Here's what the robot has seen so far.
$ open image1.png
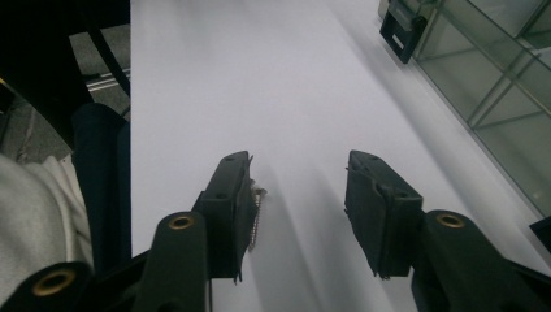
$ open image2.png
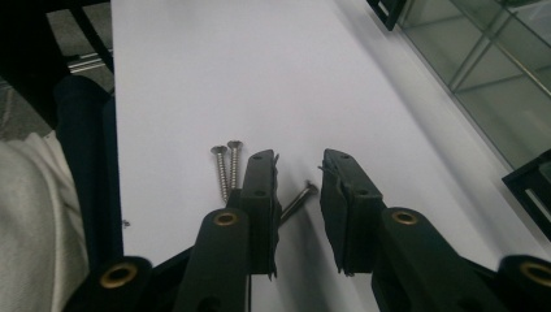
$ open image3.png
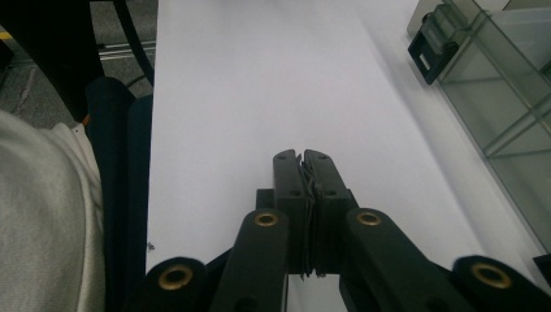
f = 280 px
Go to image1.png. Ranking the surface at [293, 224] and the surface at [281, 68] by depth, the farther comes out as the surface at [281, 68].
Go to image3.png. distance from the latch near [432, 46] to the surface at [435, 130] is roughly 4 cm
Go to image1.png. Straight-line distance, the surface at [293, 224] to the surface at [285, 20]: 14 cm.
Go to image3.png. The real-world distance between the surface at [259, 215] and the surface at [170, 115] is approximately 10 cm.
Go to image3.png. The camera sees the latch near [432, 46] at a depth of 14 cm.
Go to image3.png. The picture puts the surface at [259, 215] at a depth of 7 cm.
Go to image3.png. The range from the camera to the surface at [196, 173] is 13 cm.
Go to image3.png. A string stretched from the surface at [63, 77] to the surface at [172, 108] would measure 29 cm.
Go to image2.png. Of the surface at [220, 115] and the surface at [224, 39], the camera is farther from the surface at [224, 39].
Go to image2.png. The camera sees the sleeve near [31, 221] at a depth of 15 cm.
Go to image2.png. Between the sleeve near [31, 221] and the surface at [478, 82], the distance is 22 cm.
